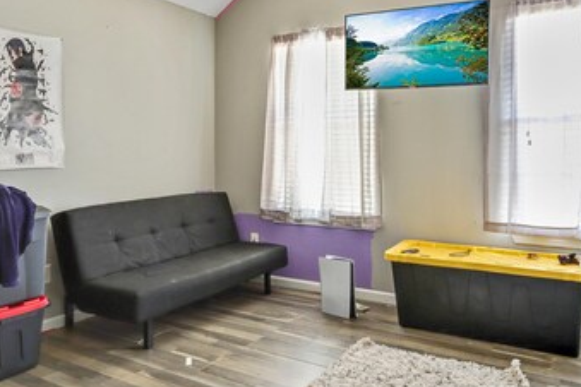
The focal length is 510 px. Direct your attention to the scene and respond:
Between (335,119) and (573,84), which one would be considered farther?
(335,119)

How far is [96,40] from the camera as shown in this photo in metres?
3.40

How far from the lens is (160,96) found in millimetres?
3992

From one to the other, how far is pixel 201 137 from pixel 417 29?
6.52 ft

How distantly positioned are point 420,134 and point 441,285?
1.10 metres

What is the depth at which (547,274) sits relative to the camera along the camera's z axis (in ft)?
9.92

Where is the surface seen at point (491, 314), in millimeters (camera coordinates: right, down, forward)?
(1181, 713, 3236)

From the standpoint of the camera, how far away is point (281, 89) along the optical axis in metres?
4.19

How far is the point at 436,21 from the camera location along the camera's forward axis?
3.64 m

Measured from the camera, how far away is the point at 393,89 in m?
3.84

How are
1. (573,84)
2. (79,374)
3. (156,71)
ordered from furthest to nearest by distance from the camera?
(156,71) → (573,84) → (79,374)

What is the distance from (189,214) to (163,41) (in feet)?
4.61

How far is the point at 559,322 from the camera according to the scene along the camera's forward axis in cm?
307

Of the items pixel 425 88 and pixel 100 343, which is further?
pixel 425 88

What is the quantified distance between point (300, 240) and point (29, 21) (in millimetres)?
2584

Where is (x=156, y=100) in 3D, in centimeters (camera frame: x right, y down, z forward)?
(-107, -74, 396)

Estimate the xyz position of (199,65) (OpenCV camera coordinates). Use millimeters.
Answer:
(-812, -1131, 4416)

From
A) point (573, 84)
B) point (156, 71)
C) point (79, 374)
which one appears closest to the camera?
point (79, 374)

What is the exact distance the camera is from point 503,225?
139 inches

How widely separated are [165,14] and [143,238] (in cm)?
183

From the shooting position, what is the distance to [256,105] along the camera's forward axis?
14.5ft

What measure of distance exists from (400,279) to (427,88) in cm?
137
